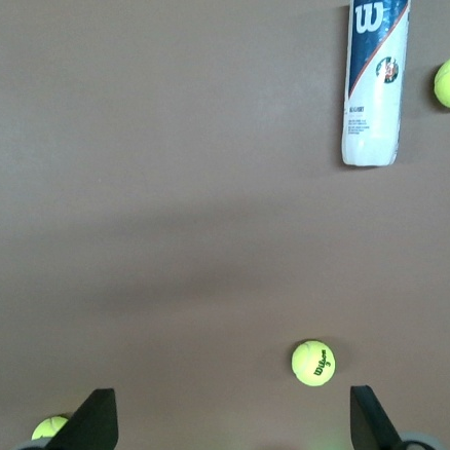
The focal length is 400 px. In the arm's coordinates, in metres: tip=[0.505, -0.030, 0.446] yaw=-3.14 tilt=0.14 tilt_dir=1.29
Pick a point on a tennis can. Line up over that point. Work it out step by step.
Tennis can: at (375, 82)
Going straight down, the gripper lands at: (261, 213)
Gap right in the picture ≈ 0.142 m
Gap up in the picture ≈ 0.174 m
Picture right, in the arm's axes = (cos(yaw), sin(yaw)) = (cos(-3.14), sin(-3.14)) = (-1.000, -0.002)
Picture up, in the arm's axes = (-sin(yaw), cos(yaw)) = (0.002, -1.000)
Move = gap right * picture right + gap up * picture up = 0.142 * (-1.000, -0.002) + 0.174 * (0.002, -1.000) = (-0.142, -0.174) m
Goal = tip + move = (0.505, -0.030) + (-0.142, -0.174) = (0.363, -0.204) m
Length of the move = sqrt((-0.142)^2 + (-0.174)^2) = 0.225 m
Lined up already (within 0.02 m)? 0.225 >= 0.02, so no
